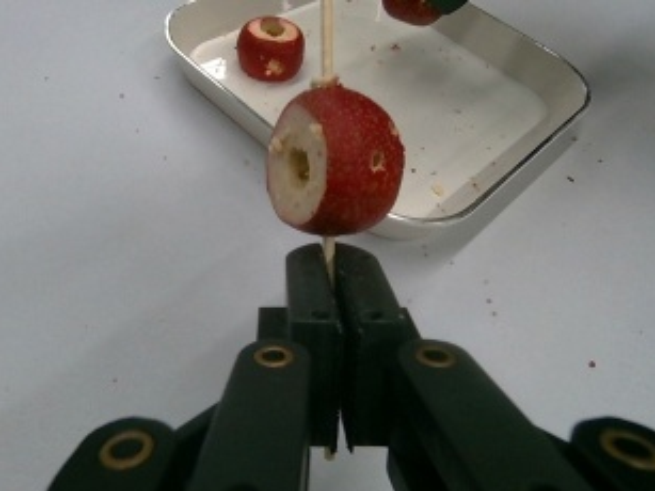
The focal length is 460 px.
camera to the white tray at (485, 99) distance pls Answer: about 8.6 inches
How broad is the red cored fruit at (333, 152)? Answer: about 1.1 inches
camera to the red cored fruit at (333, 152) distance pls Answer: about 3.1 inches
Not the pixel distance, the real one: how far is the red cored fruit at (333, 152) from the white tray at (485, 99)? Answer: about 6.9 inches
